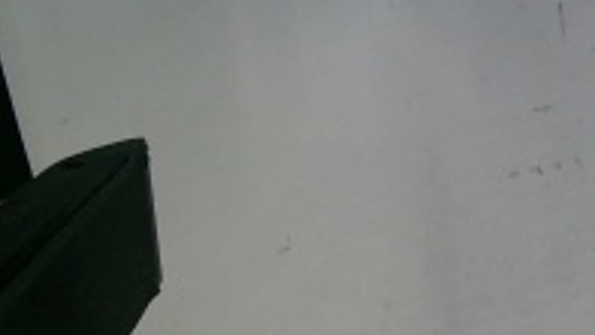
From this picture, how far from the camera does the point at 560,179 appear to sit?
28.3cm

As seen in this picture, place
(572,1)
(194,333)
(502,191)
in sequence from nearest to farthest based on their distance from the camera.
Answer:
(572,1)
(502,191)
(194,333)

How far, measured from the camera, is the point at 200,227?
0.302m

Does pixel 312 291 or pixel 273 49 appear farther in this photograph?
pixel 312 291

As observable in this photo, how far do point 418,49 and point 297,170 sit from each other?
0.075 m

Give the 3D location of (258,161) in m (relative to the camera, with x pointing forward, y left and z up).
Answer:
(0.293, 0.016, 0.003)

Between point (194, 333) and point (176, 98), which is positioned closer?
point (176, 98)

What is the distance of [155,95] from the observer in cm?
29.0

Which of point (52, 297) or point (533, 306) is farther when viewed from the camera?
point (533, 306)

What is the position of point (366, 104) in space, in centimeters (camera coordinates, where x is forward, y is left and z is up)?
(28.3, -3.1, 2.8)

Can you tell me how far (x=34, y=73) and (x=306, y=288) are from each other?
0.489ft

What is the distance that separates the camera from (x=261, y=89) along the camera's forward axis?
28.6cm

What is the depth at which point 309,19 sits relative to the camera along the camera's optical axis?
27.7 centimetres

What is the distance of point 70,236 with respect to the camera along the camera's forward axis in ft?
0.252

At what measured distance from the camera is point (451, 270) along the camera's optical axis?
29.6cm

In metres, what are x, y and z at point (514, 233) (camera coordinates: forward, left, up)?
(0.290, -0.099, -0.030)

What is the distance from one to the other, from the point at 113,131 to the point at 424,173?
0.136 meters

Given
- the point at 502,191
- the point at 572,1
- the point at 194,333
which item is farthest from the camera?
the point at 194,333

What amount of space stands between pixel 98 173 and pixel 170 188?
212 millimetres

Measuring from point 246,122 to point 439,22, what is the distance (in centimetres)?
9.4

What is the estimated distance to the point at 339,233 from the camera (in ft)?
0.973

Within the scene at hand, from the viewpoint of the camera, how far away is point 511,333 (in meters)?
0.300

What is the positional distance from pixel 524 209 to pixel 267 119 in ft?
0.398
